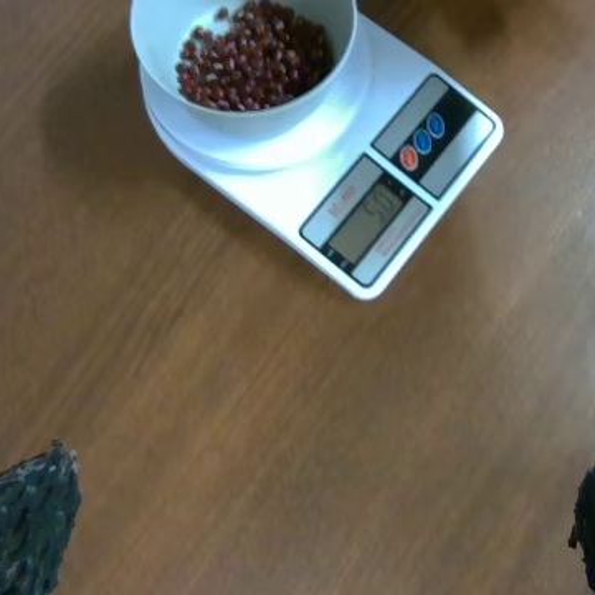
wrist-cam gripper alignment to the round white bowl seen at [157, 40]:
101 mm to the left; 71 mm up
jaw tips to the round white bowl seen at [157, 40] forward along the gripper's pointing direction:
265 mm
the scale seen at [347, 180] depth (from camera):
333 mm
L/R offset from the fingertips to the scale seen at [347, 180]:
7 mm to the right
